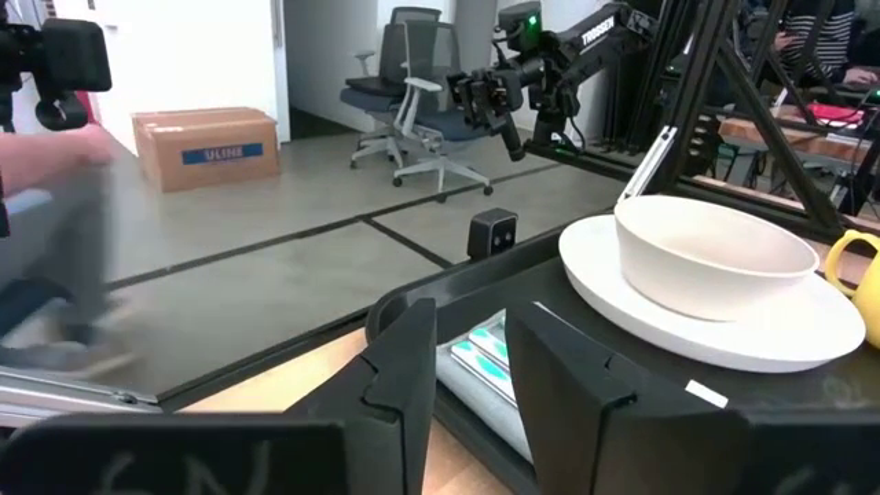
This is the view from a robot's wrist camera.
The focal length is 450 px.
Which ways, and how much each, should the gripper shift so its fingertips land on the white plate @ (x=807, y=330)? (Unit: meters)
right 0.296, down 0.137 and forward 0.226

